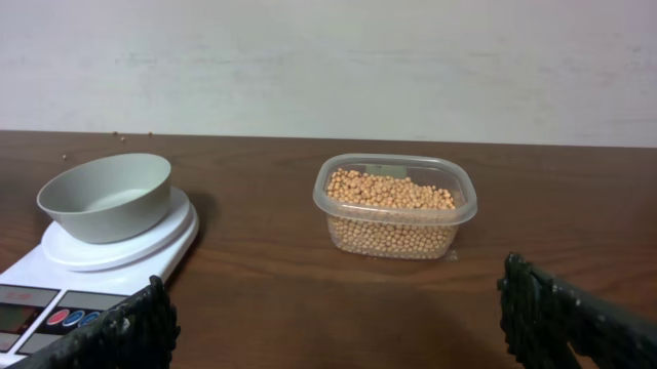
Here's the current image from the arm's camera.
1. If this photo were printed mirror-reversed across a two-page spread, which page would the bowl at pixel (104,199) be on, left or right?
right
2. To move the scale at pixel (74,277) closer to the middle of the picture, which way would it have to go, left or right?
right
